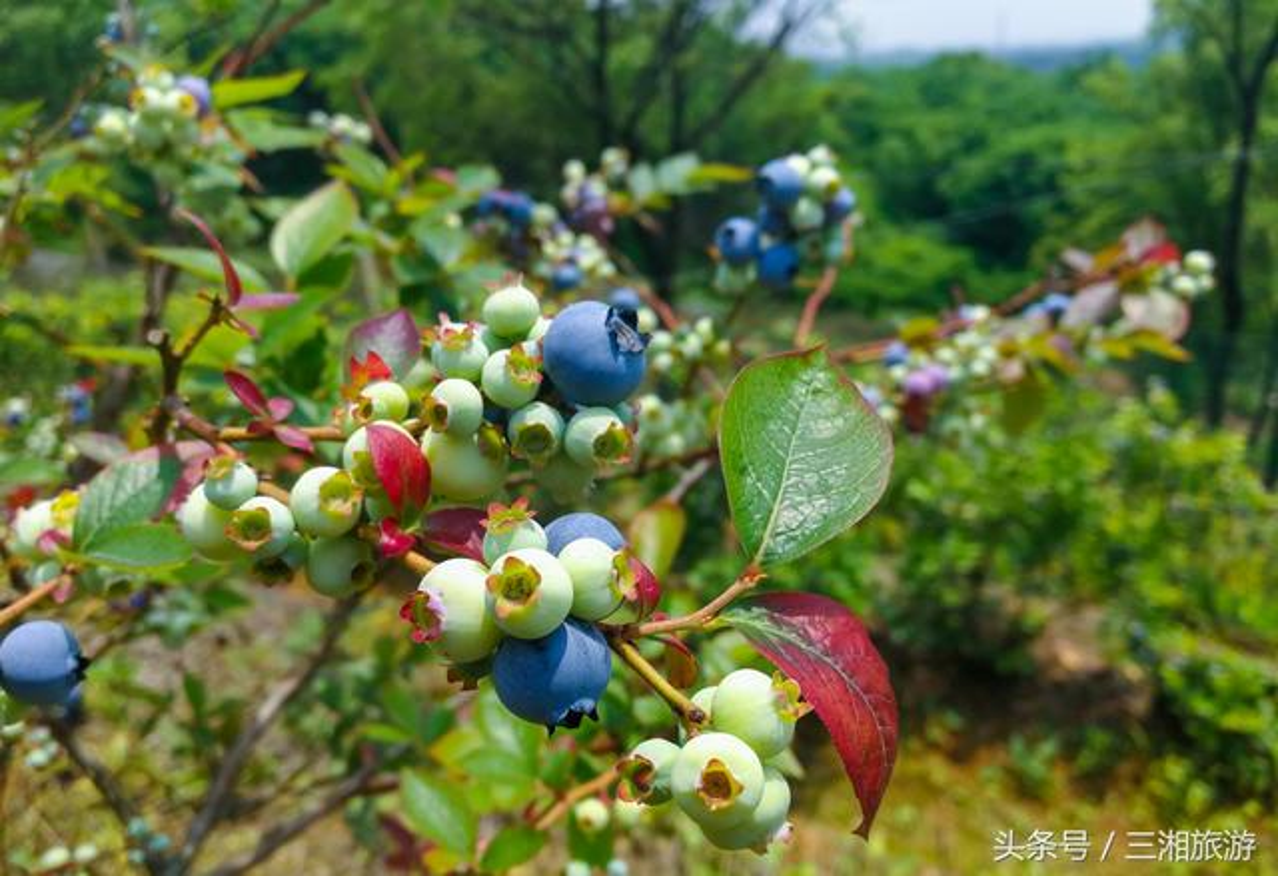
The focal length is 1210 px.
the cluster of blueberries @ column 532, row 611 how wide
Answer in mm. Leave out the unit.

27

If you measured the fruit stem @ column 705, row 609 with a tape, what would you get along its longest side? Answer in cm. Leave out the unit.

1.9

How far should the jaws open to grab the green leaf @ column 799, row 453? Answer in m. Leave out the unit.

0.024

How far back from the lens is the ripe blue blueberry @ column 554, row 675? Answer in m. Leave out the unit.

0.142

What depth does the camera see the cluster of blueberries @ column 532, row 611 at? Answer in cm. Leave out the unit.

13.9

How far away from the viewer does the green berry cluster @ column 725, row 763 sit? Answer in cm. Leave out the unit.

14.1

